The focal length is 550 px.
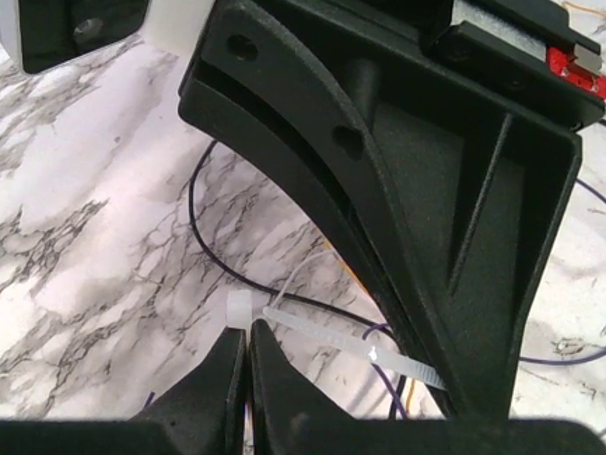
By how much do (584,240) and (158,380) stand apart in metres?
0.224

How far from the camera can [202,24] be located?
0.162 meters

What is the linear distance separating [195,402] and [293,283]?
0.199m

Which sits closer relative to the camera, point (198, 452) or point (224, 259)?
point (198, 452)

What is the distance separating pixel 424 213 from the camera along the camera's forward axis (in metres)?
0.144

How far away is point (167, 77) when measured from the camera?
406 mm

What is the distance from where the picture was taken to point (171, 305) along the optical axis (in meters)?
0.282

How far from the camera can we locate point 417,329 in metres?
0.139

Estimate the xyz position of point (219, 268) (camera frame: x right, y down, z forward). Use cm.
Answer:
(-4.6, 2.2, 29.5)

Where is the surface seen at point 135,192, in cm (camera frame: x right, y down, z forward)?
(-10.5, -2.2, 33.5)

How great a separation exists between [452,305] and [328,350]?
128mm

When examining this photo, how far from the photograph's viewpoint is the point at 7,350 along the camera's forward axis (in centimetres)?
27.2

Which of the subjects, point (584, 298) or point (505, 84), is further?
point (584, 298)

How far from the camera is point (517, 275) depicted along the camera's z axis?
0.150 meters

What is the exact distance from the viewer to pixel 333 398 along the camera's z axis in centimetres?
24.5

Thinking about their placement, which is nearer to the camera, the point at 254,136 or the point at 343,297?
the point at 254,136

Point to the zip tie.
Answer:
[347,349]

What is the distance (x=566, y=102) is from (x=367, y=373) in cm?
14.9
